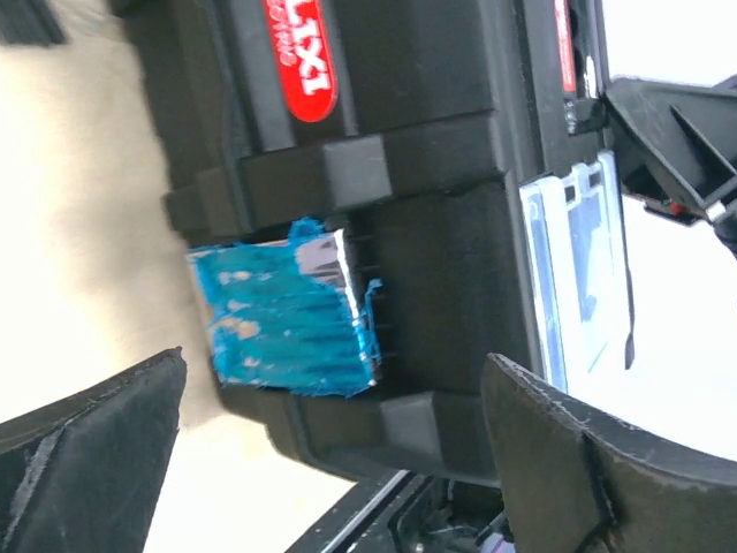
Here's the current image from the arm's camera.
Question: How much space is there between your fingertips and the red label located at (303, 57)? Use cm. Round it. Tell me briefly.
Answer: 11 cm.

